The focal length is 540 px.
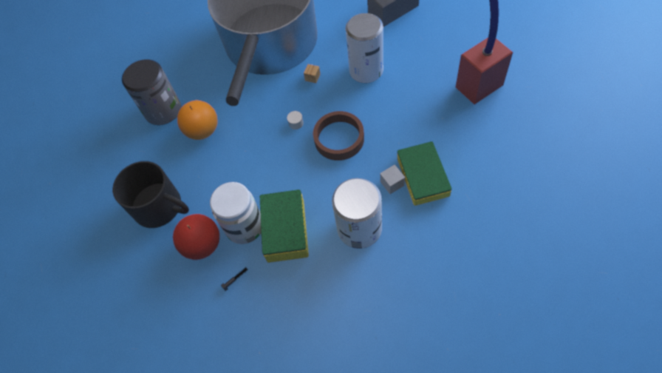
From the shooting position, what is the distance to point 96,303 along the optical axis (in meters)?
0.881

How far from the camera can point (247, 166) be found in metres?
0.981

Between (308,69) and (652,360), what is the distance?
0.737 m

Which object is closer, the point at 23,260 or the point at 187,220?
the point at 187,220

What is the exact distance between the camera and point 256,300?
2.822 ft

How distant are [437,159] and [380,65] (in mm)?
223

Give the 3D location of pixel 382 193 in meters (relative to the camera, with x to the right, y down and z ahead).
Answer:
(0.088, 0.012, 0.930)

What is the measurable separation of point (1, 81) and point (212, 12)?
0.485 m

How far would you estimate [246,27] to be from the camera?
44.93 inches

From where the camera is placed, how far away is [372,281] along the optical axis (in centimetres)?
85.7

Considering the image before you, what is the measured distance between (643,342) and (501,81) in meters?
0.487

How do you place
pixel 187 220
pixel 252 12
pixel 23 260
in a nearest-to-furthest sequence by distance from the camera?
1. pixel 187 220
2. pixel 23 260
3. pixel 252 12

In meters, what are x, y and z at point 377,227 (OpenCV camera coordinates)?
(0.072, 0.064, 0.842)

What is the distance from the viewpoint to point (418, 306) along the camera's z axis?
832 mm

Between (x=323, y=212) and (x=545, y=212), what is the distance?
0.365m

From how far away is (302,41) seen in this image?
1045mm

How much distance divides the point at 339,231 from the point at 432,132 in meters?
0.266

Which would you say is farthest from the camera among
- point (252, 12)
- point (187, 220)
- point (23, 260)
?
point (252, 12)

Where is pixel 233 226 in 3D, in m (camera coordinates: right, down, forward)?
(-0.150, 0.062, 0.841)

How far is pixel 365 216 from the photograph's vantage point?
79.1 centimetres

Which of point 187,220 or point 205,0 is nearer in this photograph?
point 187,220

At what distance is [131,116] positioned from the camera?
106.0 cm

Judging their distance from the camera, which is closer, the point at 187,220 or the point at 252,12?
the point at 187,220
